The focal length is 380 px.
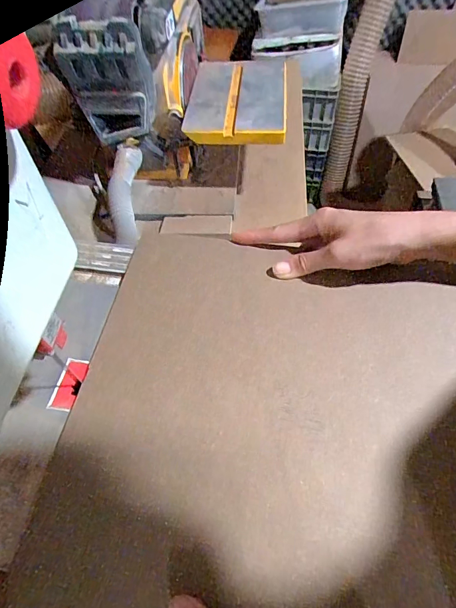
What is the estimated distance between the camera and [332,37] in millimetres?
1435

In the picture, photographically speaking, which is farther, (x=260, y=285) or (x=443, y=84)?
(x=443, y=84)

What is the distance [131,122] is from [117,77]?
0.069 meters

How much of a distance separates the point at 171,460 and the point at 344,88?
5.682 ft

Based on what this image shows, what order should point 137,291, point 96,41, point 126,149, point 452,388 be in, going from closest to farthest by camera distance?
point 452,388
point 137,291
point 96,41
point 126,149

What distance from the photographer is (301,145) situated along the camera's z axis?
28.41 inches

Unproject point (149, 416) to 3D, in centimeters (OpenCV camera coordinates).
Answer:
(-5.9, 8.4, 28.4)

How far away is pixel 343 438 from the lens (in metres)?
0.273

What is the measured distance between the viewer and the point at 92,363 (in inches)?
12.40

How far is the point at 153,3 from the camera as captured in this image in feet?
1.678

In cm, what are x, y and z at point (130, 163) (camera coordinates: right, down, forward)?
(-15.9, -23.0, 61.8)

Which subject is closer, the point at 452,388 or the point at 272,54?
the point at 452,388

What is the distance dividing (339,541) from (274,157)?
2.082ft

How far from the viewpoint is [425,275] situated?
1.147ft

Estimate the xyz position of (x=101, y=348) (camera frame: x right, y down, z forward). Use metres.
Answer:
(-0.108, 0.038, 0.322)

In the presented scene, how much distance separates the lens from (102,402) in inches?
11.55

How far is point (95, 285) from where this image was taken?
0.368 m

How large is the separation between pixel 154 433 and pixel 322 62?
1.622 m

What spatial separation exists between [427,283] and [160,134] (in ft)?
1.586

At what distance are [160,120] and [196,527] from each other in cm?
57.8

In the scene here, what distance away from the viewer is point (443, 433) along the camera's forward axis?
11.34 inches

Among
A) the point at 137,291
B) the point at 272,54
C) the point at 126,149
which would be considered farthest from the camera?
the point at 272,54

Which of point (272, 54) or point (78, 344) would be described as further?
point (272, 54)
